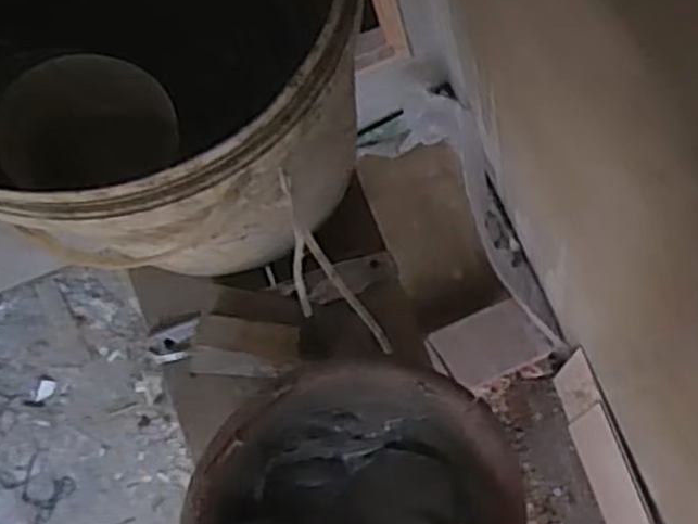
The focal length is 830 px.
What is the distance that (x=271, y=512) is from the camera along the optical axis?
0.72 m

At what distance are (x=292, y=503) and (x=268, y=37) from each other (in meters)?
0.42

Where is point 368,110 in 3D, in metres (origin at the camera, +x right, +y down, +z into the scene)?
(0.074, -0.535, 2.941)

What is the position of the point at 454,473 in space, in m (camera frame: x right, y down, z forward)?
(0.093, 0.185, 0.731)

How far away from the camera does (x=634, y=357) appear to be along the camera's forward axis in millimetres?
1523

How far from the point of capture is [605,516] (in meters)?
2.59

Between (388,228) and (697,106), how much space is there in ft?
7.46

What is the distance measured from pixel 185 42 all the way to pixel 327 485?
1.366ft

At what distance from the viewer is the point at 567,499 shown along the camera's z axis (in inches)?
104.14

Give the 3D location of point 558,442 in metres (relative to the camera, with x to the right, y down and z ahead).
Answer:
(0.687, 0.594, 2.679)

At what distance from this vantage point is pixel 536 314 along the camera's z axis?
2568 mm

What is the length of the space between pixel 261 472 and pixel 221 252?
0.611 ft

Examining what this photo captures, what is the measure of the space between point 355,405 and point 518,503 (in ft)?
0.56

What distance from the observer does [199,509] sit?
659mm

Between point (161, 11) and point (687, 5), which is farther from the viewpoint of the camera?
point (161, 11)

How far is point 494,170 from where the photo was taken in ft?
8.60

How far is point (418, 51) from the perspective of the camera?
2.57m

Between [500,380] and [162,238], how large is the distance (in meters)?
2.18

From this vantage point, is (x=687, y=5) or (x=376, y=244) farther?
(x=376, y=244)

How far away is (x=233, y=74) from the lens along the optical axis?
807 millimetres
